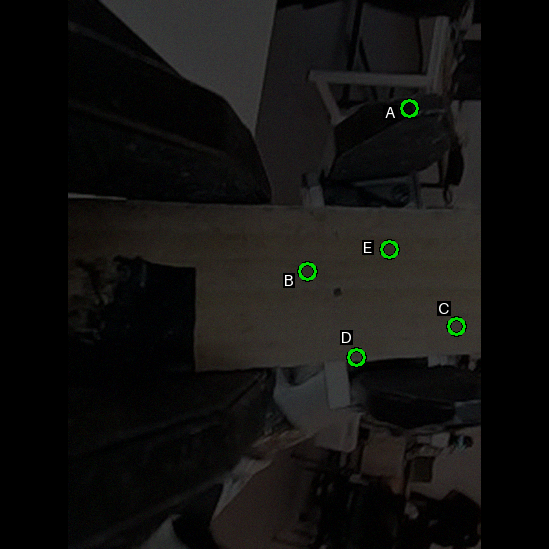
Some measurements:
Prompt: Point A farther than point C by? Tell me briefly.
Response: Approximately 4.4cm.

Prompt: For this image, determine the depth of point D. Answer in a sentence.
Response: I'd say 9.6cm.

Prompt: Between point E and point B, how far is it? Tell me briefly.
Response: Just about 1.6cm.

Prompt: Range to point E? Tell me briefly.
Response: Estimated at 9.7cm.

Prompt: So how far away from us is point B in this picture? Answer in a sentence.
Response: I'd estimate 9.3cm.

